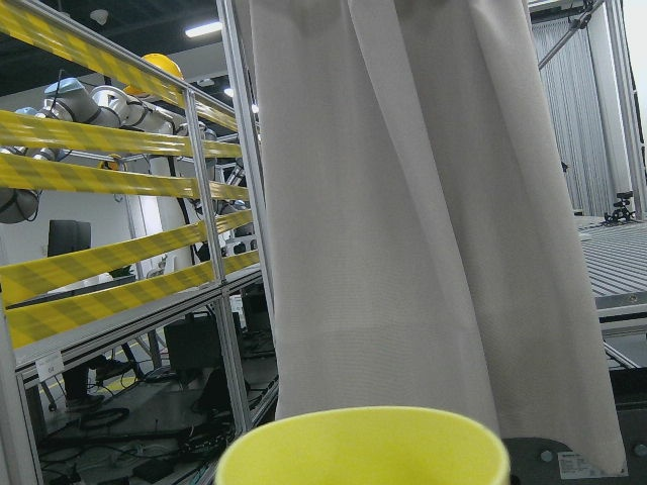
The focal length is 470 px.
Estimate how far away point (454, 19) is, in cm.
74.6
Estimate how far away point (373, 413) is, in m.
0.165
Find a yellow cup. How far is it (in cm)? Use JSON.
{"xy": [354, 445], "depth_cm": 16.7}
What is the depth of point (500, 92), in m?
0.696
